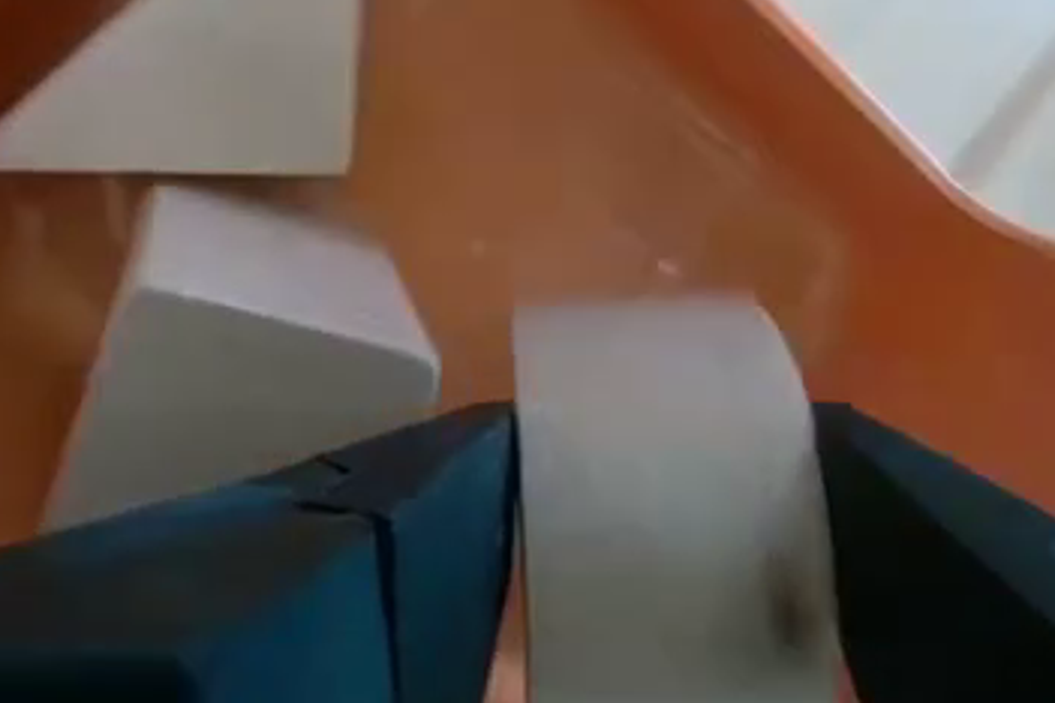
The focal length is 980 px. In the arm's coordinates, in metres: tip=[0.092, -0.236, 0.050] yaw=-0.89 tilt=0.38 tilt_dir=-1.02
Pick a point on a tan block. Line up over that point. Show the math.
Tan block: pixel (659, 518)
Where the gripper would land: (661, 449)
Offset right in the picture ≈ -0.007 m
Offset up in the picture ≈ 0.003 m
Picture right, in the arm's axes = (cos(yaw), sin(yaw)) = (cos(-0.89), sin(-0.89)) = (0.629, -0.777)
Picture up, in the arm's axes = (-sin(yaw), cos(yaw)) = (0.777, 0.629)
Move = offset right * picture right + offset up * picture up = -0.007 * (0.629, -0.777) + 0.003 * (0.777, 0.629) = (-0.002, 0.007) m
Target = tip + move = (0.092, -0.236) + (-0.002, 0.007) = (0.090, -0.229) m
Length of the move = sqrt((-0.002)^2 + 0.007^2) = 0.007 m
Lined up before moving (within 0.02 m)? 0.007 < 0.02, so yes
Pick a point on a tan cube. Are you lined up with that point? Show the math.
Tan cube: pixel (250, 359)
Where the gripper would land: (661, 449)
Offset right in the picture ≈ -0.041 m
Offset up in the picture ≈ 0.014 m
Picture right, in the arm's axes = (cos(yaw), sin(yaw)) = (cos(-0.89), sin(-0.89)) = (0.629, -0.777)
Picture up, in the arm's axes = (-sin(yaw), cos(yaw)) = (0.777, 0.629)
Move = offset right * picture right + offset up * picture up = -0.041 * (0.629, -0.777) + 0.014 * (0.777, 0.629) = (-0.015, 0.041) m
Target = tip + move = (0.092, -0.236) + (-0.015, 0.041) = (0.077, -0.195) m
Length of the move = sqrt((-0.015)^2 + 0.041^2) = 0.044 m
Lined up (within 0.02 m)? 0.044 >= 0.02, so no
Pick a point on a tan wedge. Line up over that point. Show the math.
Tan wedge: pixel (202, 31)
Where the gripper would land: (661, 449)
Offset right in the picture ≈ -0.041 m
Offset up in the picture ≈ 0.041 m
Picture right, in the arm's axes = (cos(yaw), sin(yaw)) = (cos(-0.89), sin(-0.89)) = (0.629, -0.777)
Picture up, in the arm's axes = (-sin(yaw), cos(yaw)) = (0.777, 0.629)
Move = offset right * picture right + offset up * picture up = -0.041 * (0.629, -0.777) + 0.041 * (0.777, 0.629) = (0.006, 0.058) m
Target = tip + move = (0.092, -0.236) + (0.006, 0.058) = (0.098, -0.178) m
Length of the move = sqrt(0.006^2 + 0.058^2) = 0.058 m
Lined up before moving (within 0.02 m)? 0.058 >= 0.02, so no
